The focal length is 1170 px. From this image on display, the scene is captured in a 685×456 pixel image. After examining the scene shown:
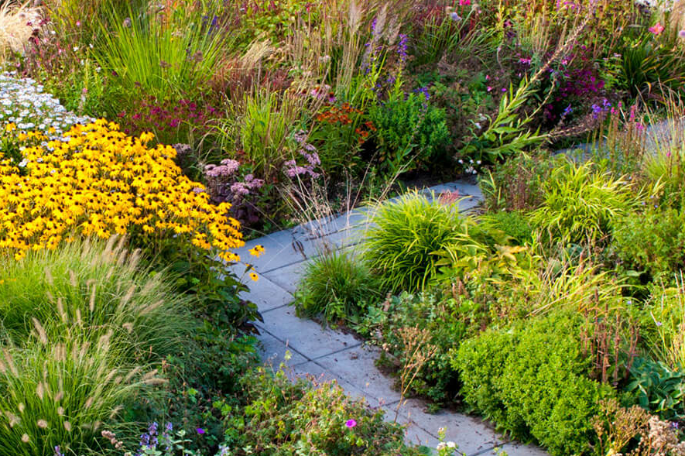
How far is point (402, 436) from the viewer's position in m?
4.07

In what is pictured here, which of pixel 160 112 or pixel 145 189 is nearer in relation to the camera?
pixel 145 189

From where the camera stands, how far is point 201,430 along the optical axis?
12.7 ft

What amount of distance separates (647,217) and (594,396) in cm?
128

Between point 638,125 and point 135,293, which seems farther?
point 638,125

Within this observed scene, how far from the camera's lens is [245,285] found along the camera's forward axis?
4909 mm

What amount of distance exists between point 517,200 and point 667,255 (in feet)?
2.51

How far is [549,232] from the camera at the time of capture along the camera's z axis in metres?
5.31

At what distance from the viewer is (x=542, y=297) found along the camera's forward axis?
4.67 metres

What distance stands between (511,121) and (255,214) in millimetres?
1508

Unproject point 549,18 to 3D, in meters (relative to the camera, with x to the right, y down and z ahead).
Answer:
(1.19, -1.21, 6.81)

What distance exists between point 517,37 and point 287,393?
10.9ft

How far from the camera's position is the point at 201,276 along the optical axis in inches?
184

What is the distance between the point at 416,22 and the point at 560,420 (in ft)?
10.3

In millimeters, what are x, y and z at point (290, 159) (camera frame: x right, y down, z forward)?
(-253, -330, 5652)

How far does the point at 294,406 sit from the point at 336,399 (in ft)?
0.47

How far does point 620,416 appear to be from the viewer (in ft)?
13.3

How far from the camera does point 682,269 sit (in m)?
5.12

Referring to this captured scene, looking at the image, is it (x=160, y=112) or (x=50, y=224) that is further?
(x=160, y=112)

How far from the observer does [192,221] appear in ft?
15.3

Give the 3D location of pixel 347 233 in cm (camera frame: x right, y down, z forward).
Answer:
(2, 2, 530)
